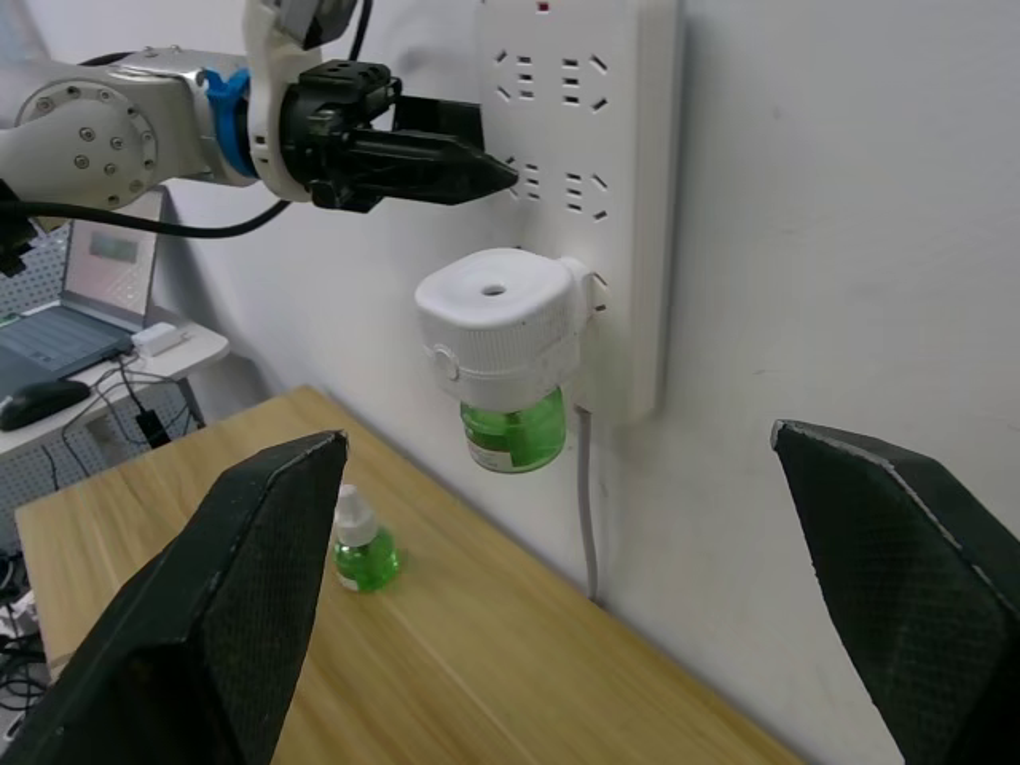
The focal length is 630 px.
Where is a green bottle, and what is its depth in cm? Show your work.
Pixel: (518, 442)
Edge pixels: (469, 443), (565, 425)
Apparent span = sqrt((565 - 469)^2 + (443 - 425)^2) = 98 px
Physical span ≈ 4.4 cm
Depth = focal length * physical span / apparent span = 630 * 4.4 / 98 = 28.3 cm
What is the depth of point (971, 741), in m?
0.062
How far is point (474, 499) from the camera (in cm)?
55.8
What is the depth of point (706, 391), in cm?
29.8
